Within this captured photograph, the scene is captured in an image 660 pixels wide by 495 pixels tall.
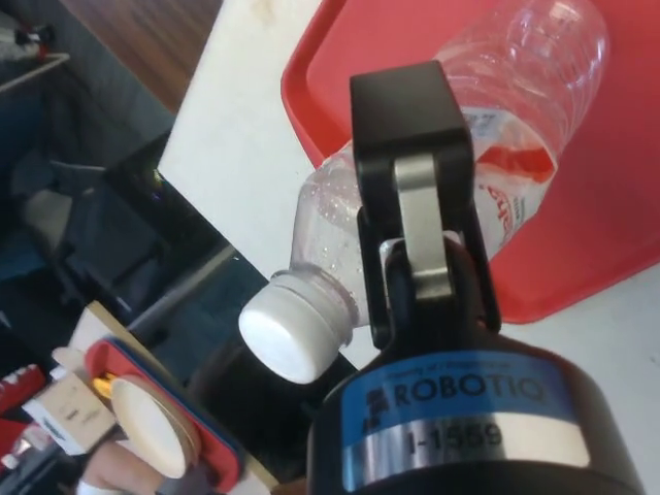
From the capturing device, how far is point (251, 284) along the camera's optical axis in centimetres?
227.5

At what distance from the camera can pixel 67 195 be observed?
2.134m

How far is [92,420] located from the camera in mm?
1329

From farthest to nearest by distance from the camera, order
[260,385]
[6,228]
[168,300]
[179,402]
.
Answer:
[6,228] → [260,385] → [168,300] → [179,402]

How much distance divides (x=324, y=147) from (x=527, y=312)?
0.195 m

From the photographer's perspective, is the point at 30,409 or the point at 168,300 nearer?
the point at 30,409

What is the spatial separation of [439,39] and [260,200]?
0.258 metres

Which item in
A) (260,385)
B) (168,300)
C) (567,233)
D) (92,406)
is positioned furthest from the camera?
(260,385)

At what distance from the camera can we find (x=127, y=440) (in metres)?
1.682

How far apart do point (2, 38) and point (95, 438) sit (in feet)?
4.444

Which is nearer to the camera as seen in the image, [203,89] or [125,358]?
[203,89]

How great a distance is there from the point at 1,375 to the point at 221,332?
1.039 m

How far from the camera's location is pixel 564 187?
0.399m

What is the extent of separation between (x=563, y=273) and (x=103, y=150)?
2172mm

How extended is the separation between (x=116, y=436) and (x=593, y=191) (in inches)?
62.43

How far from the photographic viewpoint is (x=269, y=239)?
2.047 feet

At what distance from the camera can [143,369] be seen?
1.190m

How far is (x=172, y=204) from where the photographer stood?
1469mm

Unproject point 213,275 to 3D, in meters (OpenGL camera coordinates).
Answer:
(-0.324, -0.047, -1.719)

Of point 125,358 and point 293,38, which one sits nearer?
point 293,38

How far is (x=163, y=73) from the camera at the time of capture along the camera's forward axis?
0.607 m

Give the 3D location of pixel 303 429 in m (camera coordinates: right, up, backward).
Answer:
(-0.088, -0.531, -1.951)

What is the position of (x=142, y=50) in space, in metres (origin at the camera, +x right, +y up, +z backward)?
(-0.181, 0.200, -0.606)
